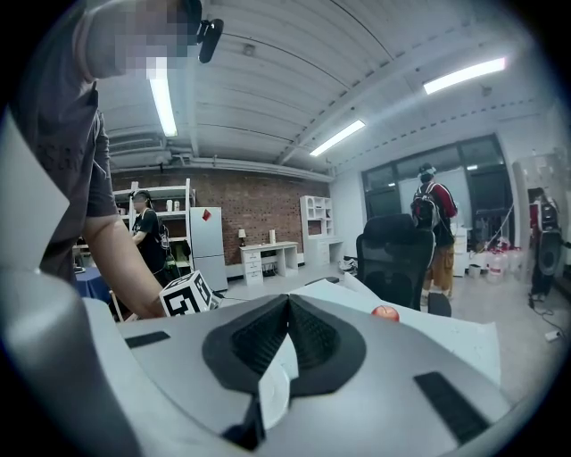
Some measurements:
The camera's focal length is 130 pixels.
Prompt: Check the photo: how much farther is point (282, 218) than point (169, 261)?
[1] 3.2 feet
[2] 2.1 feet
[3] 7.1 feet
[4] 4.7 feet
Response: [3] 7.1 feet

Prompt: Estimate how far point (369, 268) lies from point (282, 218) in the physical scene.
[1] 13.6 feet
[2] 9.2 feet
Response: [2] 9.2 feet

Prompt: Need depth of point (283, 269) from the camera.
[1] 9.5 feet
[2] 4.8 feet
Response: [1] 9.5 feet

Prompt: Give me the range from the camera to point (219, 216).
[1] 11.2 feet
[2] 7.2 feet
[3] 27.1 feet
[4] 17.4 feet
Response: [2] 7.2 feet

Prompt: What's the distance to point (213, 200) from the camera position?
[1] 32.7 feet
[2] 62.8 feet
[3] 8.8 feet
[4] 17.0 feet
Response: [3] 8.8 feet

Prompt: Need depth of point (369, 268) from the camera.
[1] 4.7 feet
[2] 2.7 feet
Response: [2] 2.7 feet

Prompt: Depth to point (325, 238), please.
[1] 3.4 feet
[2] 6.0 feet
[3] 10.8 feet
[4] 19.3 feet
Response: [3] 10.8 feet

